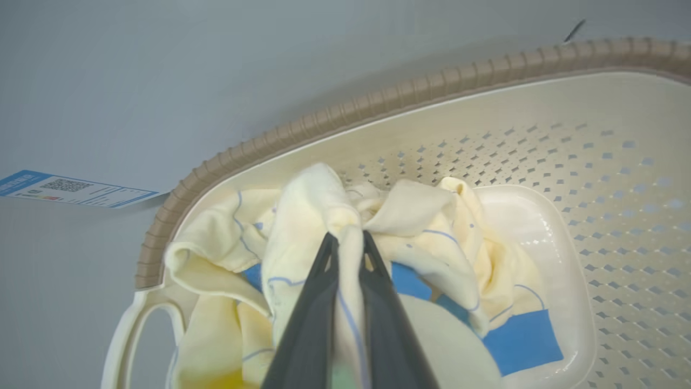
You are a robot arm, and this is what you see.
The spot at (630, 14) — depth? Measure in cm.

The spot at (630, 14) sits about 18.5 cm away.

